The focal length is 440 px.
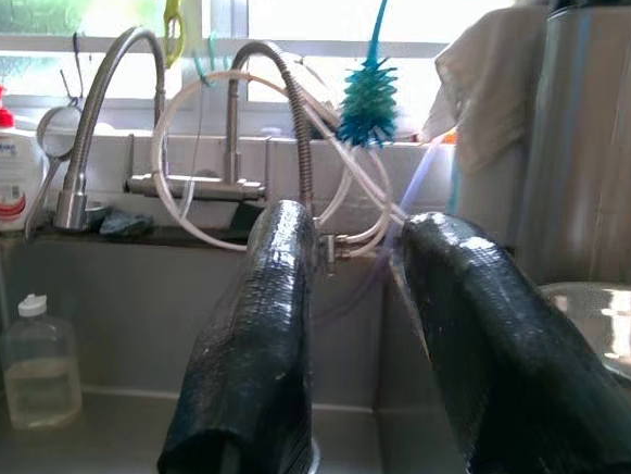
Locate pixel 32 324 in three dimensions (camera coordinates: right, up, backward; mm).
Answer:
(-342, -105, -516)

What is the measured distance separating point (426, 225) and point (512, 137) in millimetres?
383

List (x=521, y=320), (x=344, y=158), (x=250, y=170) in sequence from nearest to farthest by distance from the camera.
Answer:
(x=521, y=320) → (x=344, y=158) → (x=250, y=170)

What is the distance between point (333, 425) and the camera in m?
0.558

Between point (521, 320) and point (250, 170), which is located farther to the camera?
point (250, 170)

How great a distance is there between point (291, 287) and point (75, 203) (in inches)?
14.87

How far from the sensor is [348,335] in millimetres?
568

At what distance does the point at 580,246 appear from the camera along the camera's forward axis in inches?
13.14

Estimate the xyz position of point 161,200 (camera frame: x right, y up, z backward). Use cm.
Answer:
(-20.8, 5.0, -57.9)

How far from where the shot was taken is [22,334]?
516mm

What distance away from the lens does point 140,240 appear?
1.827 feet

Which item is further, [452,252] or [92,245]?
[92,245]

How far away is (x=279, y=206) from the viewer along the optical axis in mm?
95

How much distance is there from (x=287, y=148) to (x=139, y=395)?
396 millimetres

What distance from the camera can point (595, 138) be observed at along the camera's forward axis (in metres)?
0.318

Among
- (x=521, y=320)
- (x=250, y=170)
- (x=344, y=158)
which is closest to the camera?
(x=521, y=320)

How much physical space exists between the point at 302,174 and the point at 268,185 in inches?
5.99

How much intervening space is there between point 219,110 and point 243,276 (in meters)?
0.561

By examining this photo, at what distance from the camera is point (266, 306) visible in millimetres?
62

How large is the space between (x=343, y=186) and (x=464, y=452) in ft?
1.637

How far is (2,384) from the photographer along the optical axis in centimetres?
58.9

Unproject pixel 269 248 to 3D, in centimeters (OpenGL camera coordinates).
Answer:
(-0.8, -0.2, -7.5)

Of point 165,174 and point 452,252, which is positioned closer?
point 452,252
